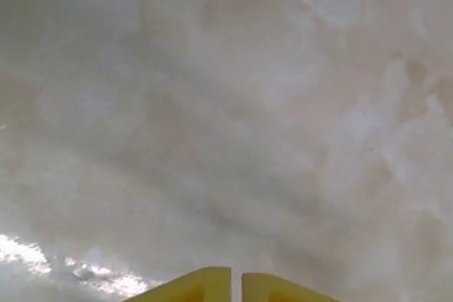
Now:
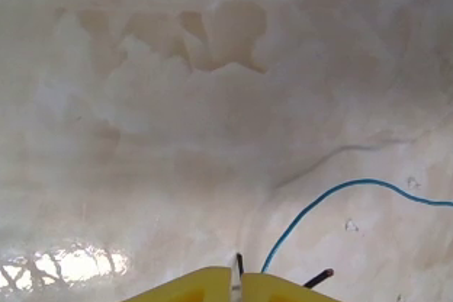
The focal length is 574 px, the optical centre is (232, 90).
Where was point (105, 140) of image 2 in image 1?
[379, 177]
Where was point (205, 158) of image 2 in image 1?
[440, 228]
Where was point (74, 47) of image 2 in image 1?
[394, 87]
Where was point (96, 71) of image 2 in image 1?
[399, 115]
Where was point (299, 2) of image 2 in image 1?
out of view
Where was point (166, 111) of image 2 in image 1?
[431, 171]
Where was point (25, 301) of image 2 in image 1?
hidden
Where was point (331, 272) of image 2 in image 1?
out of view
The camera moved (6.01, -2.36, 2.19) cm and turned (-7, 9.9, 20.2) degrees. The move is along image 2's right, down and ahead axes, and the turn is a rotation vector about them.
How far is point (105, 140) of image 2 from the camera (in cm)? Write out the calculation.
In image 1: (379, 177)
Lens distortion: small
With the camera's turn undone = (379, 177) rotated by (7, -9.9, -20.2) degrees = (286, 69)
Disparity in x = 286 - 105 = 181 px
Pixels from centre = 286 - 232 = 54 px
Depth = (focal length * move right - pixels from centre * move ahead) / disparity = (574 * 6.01 - 54 * 2.19) / 181 = (3449.74 - 118.26) / 181 = 3331.48 / 181 = 18.4 cm
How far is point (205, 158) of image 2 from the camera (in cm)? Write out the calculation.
In image 1: (440, 228)
Lens distortion: small
With the camera's turn undone = (440, 228) rotated by (7, -9.9, -20.2) degrees = (353, 94)
Disparity in x = 353 - 205 = 148 px
Pixels from centre = 353 - 232 = 121 px
Depth = (focal length * move right - pixels from centre * move ahead) / disparity = (574 * 6.01 - 121 * 2.19) / 148 = (3449.74 - 264.99) / 148 = 3184.75 / 148 = 21.5 cm
